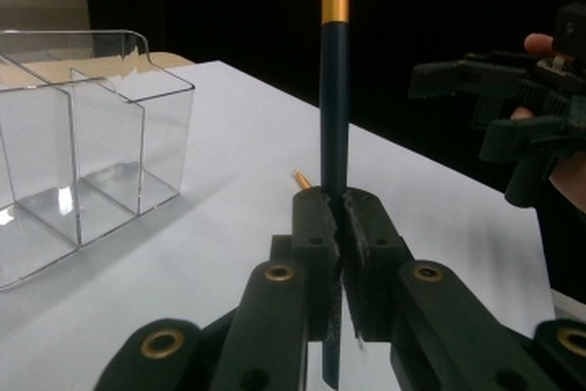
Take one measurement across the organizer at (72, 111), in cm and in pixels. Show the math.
Actual size ≈ 12.3 cm
Edge pixels: (74, 33), (74, 251)
Size in pixels = 251 - 33 = 218 px
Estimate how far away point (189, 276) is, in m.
0.210
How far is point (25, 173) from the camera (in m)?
0.149
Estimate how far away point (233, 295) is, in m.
0.208
